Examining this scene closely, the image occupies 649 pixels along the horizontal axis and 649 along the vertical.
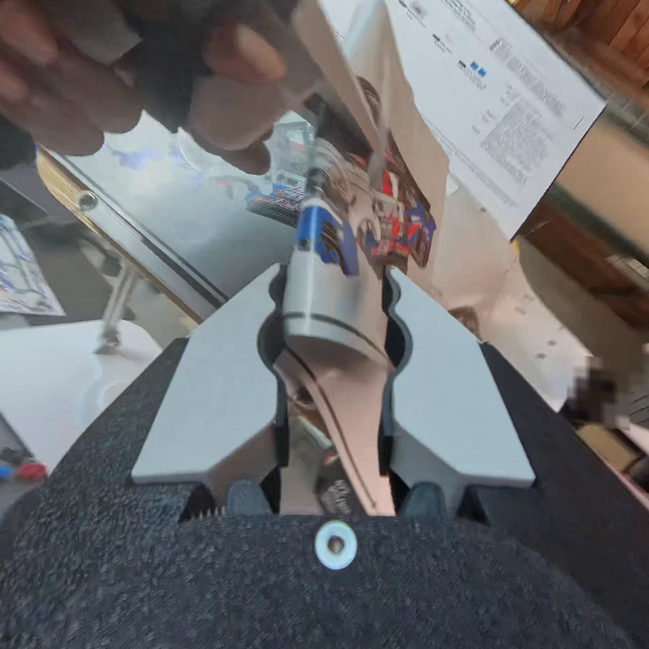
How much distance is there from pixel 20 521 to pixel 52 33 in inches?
9.81

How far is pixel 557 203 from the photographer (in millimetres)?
3362

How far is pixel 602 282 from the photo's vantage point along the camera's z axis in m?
4.50

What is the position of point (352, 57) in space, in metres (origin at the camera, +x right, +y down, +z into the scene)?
(0.013, -0.126, 0.156)

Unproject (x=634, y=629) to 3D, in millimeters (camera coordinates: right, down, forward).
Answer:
(40, 39, 46)

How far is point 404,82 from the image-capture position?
0.18 metres

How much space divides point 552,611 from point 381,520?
0.02 metres

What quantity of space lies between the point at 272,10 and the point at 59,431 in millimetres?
316

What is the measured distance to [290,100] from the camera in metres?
0.12

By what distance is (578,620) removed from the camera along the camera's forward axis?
44 mm

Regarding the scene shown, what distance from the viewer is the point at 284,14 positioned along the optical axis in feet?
0.34

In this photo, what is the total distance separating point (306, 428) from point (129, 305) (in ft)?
0.94

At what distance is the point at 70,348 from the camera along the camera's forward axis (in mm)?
344

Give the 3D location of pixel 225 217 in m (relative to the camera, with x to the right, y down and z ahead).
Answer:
(-0.068, -0.076, 0.243)

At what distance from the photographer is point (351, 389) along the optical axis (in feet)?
0.60

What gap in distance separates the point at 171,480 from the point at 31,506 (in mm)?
234

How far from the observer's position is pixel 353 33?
160 millimetres

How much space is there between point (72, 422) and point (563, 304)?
5421 mm
